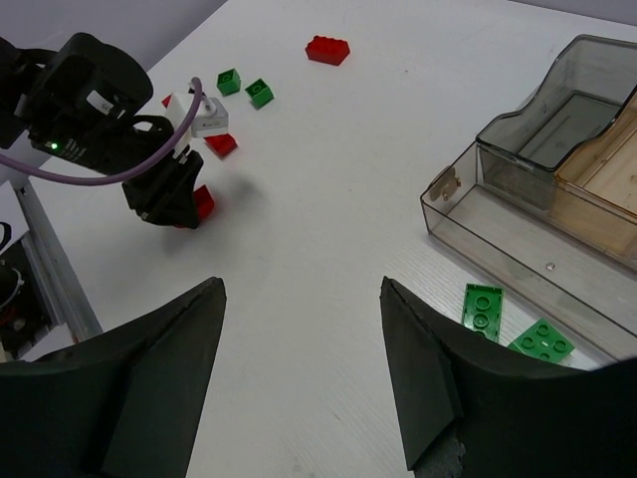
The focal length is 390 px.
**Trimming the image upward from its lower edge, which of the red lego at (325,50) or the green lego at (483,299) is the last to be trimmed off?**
the red lego

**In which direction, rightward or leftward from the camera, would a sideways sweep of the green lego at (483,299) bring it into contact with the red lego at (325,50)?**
leftward

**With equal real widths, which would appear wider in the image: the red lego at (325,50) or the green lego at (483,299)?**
the green lego

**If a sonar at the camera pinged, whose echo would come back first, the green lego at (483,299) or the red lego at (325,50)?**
the green lego

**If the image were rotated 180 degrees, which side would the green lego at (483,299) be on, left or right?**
left

